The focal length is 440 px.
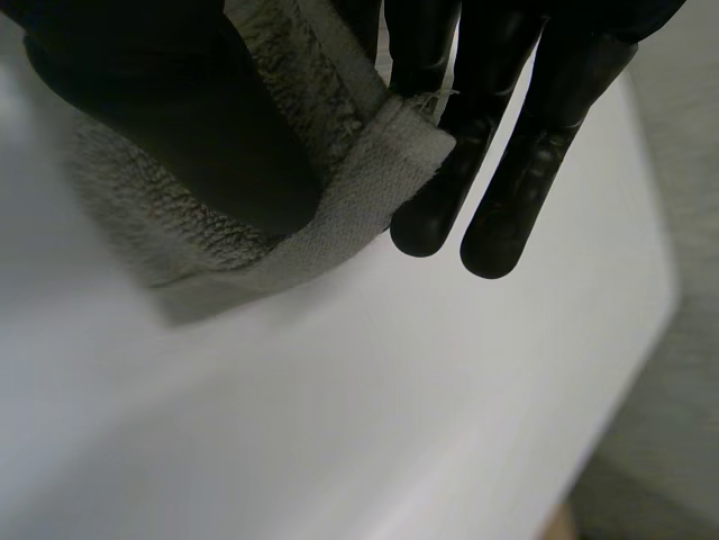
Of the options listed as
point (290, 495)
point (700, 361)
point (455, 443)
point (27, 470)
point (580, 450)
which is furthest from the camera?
point (700, 361)

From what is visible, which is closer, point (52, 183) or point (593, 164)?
point (52, 183)

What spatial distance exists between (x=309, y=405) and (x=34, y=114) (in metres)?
0.16

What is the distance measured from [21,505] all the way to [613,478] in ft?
3.22

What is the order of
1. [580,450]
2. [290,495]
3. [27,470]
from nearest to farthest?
[27,470]
[290,495]
[580,450]

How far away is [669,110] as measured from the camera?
1.894 ft

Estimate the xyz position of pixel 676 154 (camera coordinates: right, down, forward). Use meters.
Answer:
(0.431, -0.150, 0.588)

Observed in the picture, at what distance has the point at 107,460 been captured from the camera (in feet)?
0.53

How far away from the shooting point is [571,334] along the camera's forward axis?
1.324 ft

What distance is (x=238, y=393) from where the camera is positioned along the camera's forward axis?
194 millimetres

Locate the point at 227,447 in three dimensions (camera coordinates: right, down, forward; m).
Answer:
(-0.055, 0.078, 0.190)

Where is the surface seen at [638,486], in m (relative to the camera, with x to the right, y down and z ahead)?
(0.523, 0.407, 0.810)

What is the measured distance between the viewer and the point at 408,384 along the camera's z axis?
265 millimetres

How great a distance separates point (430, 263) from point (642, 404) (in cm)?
68.3

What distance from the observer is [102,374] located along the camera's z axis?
162 millimetres

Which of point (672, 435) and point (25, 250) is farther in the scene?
point (672, 435)

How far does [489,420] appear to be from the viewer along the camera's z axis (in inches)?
12.41

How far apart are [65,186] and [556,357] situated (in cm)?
37.6

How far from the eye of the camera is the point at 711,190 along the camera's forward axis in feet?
1.89

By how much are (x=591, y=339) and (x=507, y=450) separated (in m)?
0.17

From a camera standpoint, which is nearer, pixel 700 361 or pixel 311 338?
pixel 311 338

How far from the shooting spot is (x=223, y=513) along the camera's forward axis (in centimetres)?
18.7

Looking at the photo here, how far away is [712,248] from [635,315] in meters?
0.20
